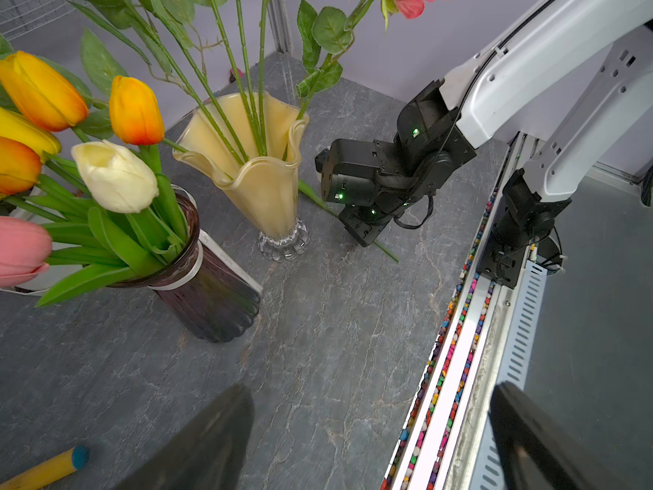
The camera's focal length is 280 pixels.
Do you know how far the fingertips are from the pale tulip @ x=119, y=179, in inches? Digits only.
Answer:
6.9
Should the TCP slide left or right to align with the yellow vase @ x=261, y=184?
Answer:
left
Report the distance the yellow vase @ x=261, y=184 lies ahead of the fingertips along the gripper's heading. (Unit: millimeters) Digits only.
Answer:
246
